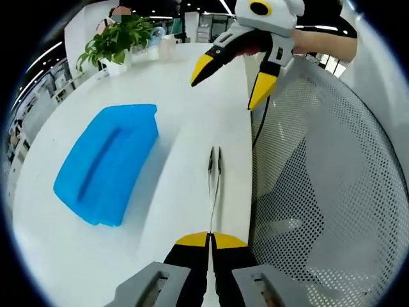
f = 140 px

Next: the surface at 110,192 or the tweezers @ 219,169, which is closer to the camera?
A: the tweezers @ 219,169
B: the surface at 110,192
B
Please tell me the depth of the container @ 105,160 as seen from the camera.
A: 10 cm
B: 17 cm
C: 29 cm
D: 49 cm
B
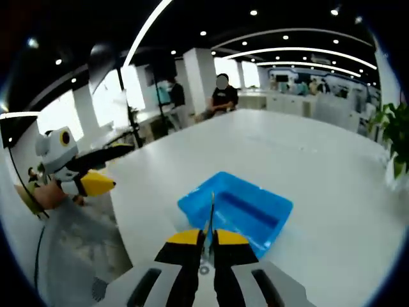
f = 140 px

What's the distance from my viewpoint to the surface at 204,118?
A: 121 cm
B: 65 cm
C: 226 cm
C
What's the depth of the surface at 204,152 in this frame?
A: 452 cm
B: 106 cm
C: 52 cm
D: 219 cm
C
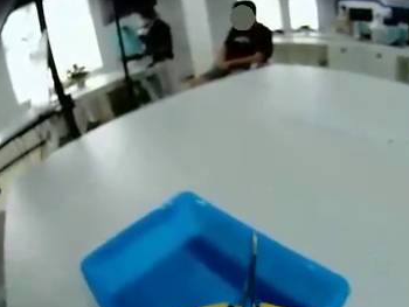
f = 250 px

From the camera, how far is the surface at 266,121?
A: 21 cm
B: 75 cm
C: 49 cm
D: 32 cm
C
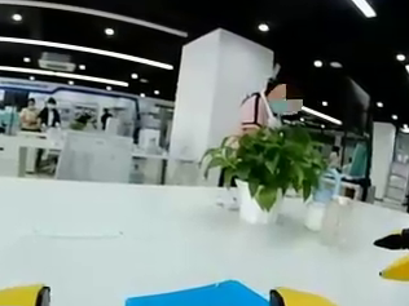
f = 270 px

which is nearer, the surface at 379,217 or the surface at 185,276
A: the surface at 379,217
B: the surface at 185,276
B
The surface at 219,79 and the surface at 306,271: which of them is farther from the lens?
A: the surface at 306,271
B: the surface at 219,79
B
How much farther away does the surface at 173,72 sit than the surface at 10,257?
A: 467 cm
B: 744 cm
A
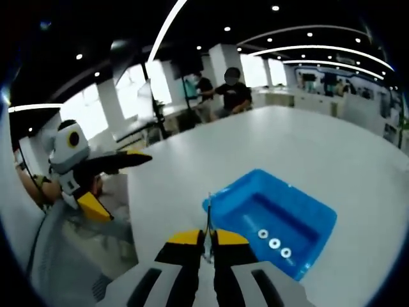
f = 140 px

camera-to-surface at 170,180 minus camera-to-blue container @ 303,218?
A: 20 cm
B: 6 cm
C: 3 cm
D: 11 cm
A
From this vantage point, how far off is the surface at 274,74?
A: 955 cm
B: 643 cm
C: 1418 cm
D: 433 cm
D
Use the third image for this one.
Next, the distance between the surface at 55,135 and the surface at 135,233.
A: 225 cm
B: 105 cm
A
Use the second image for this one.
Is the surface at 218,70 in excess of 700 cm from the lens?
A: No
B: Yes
A
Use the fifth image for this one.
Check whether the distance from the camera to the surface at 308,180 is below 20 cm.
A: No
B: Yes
A
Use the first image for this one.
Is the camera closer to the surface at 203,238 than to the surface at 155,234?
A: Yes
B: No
A
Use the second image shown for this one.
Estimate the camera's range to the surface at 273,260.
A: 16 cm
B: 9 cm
A
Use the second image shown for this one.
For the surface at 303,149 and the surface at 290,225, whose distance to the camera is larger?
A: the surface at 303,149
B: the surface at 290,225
A
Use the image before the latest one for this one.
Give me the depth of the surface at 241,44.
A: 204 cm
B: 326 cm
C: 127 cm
B
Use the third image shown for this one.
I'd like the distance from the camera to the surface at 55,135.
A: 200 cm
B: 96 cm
A
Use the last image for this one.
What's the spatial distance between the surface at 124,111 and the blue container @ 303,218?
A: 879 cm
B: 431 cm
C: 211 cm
B
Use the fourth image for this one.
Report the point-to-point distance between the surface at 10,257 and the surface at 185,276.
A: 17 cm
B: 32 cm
B
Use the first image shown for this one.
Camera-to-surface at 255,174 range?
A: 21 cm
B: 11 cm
A
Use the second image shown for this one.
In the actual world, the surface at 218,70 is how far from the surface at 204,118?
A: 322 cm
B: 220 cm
A
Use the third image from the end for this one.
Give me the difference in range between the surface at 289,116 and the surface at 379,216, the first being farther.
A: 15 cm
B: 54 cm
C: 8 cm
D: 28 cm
D
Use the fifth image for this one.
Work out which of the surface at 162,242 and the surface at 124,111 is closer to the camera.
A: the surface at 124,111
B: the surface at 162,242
B
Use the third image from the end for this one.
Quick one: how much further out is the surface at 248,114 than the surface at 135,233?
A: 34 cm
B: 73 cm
A
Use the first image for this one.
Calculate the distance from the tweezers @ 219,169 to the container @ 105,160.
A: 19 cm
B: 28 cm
A
